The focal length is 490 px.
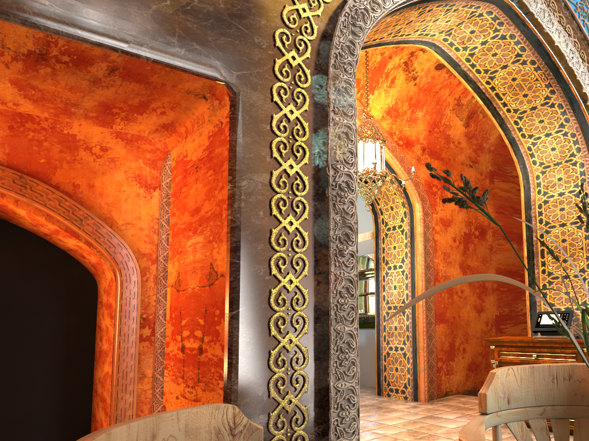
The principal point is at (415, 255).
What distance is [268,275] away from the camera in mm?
2777

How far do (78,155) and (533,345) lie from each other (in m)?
5.31

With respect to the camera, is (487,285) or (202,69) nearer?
(202,69)

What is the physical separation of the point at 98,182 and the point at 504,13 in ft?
14.6

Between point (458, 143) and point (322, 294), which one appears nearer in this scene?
point (322, 294)

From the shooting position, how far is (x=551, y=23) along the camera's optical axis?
5.02 meters

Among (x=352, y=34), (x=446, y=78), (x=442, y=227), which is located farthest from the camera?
(x=442, y=227)

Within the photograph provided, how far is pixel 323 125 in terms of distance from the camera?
3132 millimetres

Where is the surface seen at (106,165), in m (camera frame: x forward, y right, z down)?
(5.11, -3.20, -0.94)

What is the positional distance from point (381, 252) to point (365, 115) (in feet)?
9.59

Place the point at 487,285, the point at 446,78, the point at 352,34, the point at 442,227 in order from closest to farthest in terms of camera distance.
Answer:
1. the point at 352,34
2. the point at 446,78
3. the point at 442,227
4. the point at 487,285

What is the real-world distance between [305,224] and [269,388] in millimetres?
966

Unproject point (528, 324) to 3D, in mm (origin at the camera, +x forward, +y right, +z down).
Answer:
(6326, 1517, 887)

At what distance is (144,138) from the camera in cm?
538

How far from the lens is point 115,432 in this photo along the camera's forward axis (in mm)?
1105

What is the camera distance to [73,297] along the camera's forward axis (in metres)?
5.47

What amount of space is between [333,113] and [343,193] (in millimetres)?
520

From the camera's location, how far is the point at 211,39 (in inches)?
106

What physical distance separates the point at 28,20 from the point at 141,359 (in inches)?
152

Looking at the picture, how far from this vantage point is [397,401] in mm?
7835

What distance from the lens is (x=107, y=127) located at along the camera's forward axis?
3270mm

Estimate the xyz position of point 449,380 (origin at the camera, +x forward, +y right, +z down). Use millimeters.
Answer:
(8174, 652, 2087)

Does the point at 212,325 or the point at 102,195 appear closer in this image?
the point at 212,325
